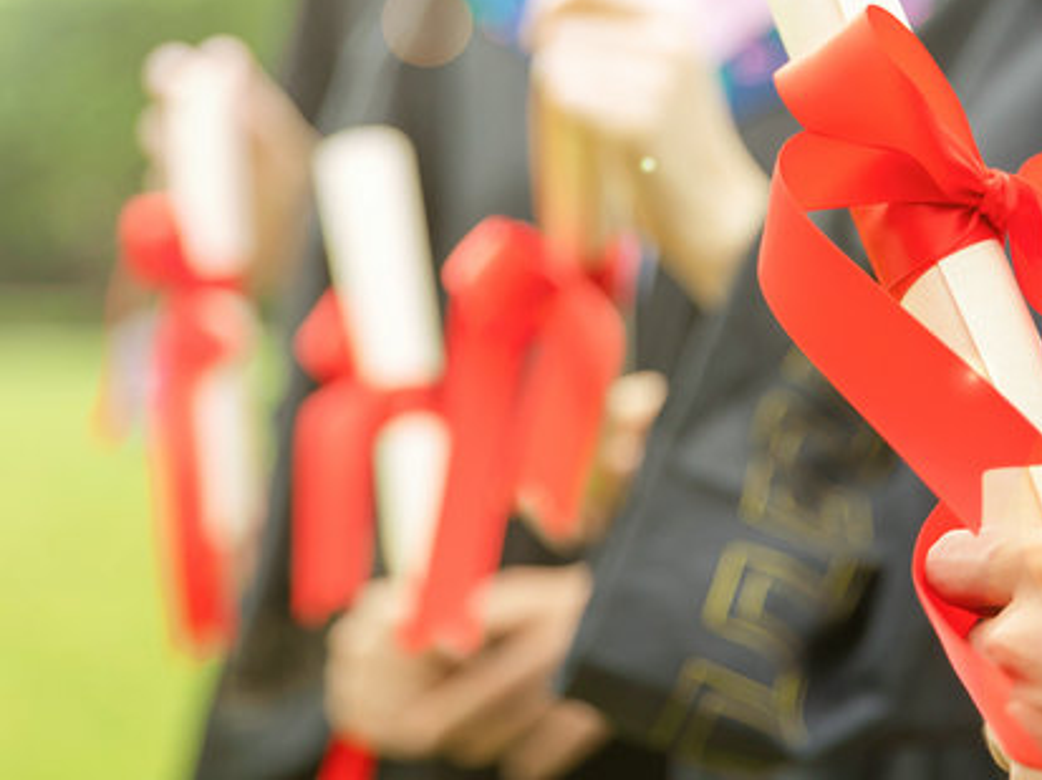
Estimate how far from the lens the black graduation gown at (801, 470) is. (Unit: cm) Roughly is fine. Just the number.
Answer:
106
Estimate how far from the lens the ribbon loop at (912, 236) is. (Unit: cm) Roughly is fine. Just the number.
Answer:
73
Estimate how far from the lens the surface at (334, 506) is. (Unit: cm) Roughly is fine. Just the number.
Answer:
138
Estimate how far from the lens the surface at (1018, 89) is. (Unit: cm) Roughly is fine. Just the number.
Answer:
103
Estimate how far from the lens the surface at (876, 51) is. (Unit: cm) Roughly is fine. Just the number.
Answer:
71
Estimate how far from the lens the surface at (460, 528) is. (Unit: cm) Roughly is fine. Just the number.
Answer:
126
